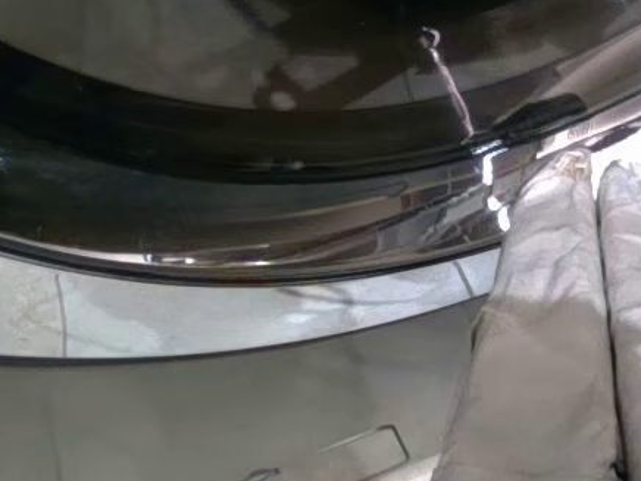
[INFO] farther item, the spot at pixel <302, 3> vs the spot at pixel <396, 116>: the spot at pixel <396, 116>
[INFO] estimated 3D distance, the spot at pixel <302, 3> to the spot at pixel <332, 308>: 124 mm
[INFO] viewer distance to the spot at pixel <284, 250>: 322 mm
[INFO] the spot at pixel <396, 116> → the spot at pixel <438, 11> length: 47 mm
